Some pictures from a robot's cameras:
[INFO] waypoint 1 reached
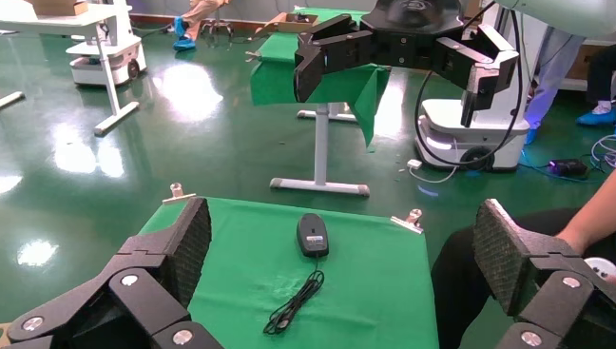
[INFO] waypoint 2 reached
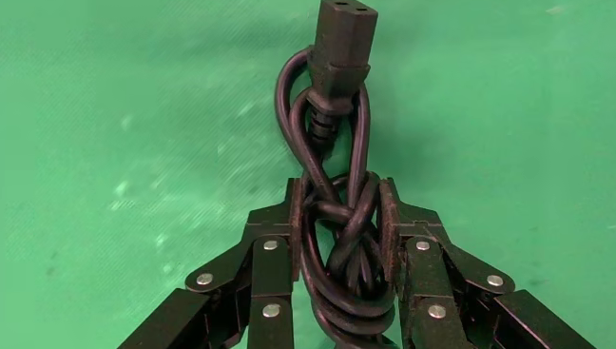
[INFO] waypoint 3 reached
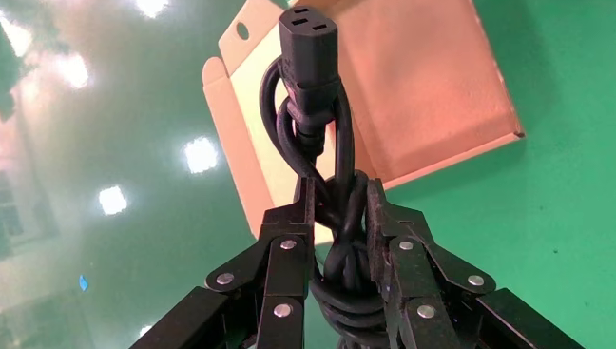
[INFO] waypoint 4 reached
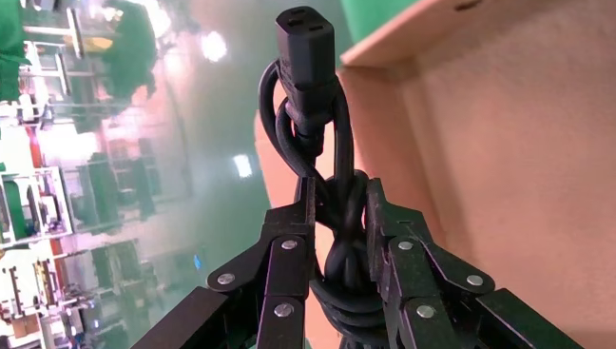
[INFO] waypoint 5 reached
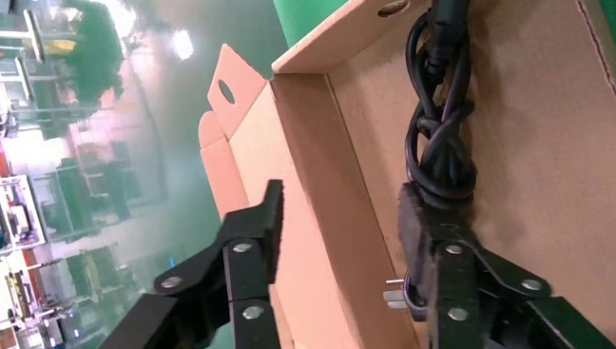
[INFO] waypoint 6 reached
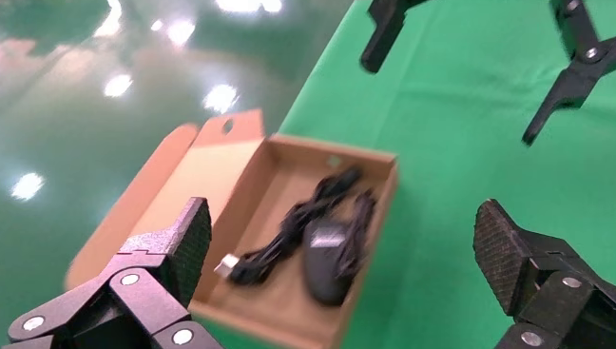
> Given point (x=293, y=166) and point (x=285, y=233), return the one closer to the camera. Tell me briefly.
point (x=285, y=233)
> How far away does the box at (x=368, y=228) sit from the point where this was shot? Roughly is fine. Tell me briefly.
About 46 cm from the camera.
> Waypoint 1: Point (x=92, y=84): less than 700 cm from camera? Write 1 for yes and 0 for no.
1
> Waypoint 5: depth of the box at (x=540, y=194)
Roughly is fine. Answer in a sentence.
That's 21 cm.
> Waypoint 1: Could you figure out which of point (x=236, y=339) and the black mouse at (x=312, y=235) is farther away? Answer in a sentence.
That would be the black mouse at (x=312, y=235).
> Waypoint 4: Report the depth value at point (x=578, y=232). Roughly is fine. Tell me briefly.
Looks like 23 cm.
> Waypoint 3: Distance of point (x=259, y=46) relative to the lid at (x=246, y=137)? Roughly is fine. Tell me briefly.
12 cm
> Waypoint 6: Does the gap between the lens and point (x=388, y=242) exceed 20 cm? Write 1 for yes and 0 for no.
1
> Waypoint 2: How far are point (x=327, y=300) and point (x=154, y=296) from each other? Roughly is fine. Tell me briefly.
About 10 cm, straight-line.
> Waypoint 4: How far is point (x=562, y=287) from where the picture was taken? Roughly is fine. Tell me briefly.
Approximately 24 cm.
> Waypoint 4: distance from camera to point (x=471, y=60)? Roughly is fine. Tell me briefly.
About 26 cm.
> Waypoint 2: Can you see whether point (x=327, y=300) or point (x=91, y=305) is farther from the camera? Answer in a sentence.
It would be point (x=91, y=305).
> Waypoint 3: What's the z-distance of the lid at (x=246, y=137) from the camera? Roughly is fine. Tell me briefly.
About 57 cm.
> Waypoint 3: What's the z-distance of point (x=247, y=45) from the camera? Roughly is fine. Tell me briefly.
55 cm from the camera.
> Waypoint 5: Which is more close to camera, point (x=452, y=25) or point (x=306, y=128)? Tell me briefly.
point (x=452, y=25)
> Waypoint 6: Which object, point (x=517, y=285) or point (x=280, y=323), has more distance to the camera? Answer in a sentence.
That would be point (x=280, y=323).
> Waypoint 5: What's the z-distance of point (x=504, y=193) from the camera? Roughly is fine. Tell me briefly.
Depth: 23 cm.
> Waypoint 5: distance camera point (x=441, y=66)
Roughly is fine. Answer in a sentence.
It's about 21 cm away.
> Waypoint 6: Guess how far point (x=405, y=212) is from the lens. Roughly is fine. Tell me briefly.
Depth: 49 cm.
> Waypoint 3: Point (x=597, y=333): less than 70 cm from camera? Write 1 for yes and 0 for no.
1
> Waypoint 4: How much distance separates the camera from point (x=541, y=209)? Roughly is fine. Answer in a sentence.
That's 25 cm.
